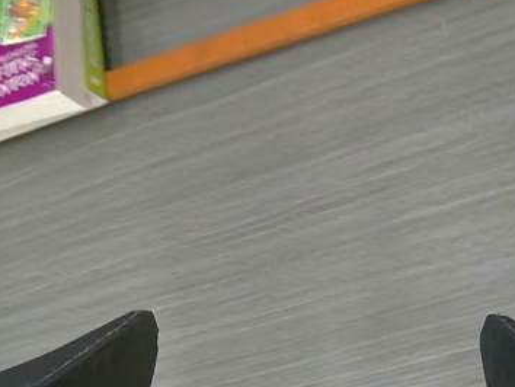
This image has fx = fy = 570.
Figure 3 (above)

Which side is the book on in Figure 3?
left
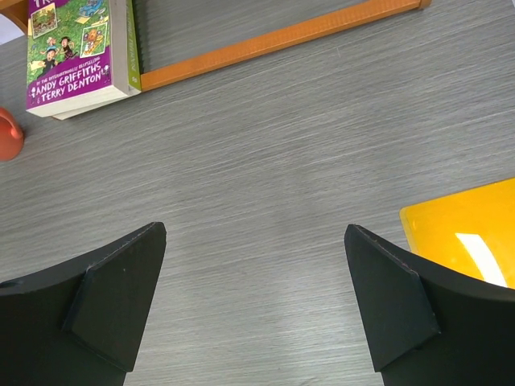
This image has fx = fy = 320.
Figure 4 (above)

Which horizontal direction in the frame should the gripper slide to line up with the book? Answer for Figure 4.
left
